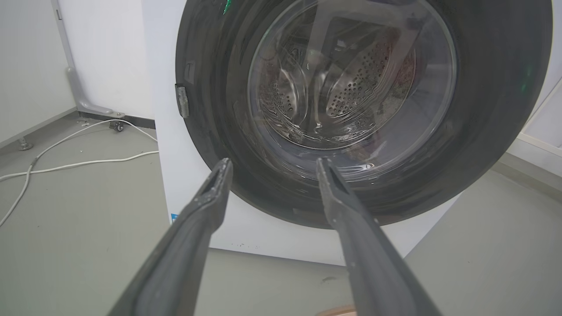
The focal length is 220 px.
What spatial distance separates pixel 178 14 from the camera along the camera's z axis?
284 mm

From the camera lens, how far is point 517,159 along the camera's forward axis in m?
1.295

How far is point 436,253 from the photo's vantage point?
683mm

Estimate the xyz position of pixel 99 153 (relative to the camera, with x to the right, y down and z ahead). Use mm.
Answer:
(-722, 4, 840)

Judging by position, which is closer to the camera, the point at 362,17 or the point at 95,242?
the point at 362,17

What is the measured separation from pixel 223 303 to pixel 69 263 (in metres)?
0.388

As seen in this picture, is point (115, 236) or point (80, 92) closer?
point (115, 236)

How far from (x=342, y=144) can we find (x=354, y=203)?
38.2 centimetres

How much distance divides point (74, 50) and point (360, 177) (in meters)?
1.164

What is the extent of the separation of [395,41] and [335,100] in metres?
0.133

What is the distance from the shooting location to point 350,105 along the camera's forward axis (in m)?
0.412

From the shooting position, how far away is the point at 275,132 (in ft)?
1.346

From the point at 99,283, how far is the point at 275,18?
657 millimetres

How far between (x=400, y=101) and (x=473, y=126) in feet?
0.368

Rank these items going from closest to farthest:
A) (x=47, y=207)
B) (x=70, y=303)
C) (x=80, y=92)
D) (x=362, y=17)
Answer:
(x=362, y=17), (x=70, y=303), (x=47, y=207), (x=80, y=92)

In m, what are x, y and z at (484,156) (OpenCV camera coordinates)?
(0.319, 0.006, 0.324)

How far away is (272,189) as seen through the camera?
0.418 meters

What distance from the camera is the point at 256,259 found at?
0.593 m

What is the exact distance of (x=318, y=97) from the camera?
41.0 cm

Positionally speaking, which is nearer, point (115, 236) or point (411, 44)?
point (411, 44)

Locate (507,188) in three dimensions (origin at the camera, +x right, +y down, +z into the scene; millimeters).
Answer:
(1218, 196, 1098)

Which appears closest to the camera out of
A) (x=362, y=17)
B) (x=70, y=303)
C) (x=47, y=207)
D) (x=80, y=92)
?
(x=362, y=17)

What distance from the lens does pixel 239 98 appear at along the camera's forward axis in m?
0.335
